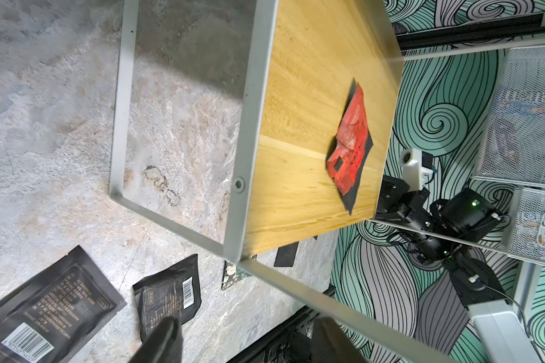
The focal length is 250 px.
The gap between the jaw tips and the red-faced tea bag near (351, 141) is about 164 mm.
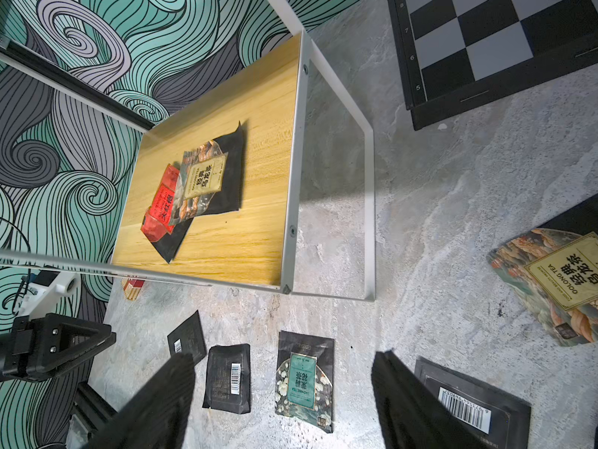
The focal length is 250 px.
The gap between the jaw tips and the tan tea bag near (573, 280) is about 241 mm.
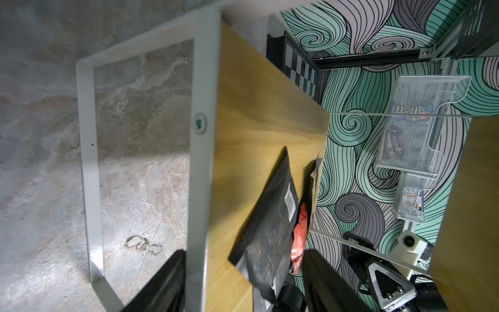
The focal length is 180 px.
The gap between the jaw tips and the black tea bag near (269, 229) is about 28 mm.
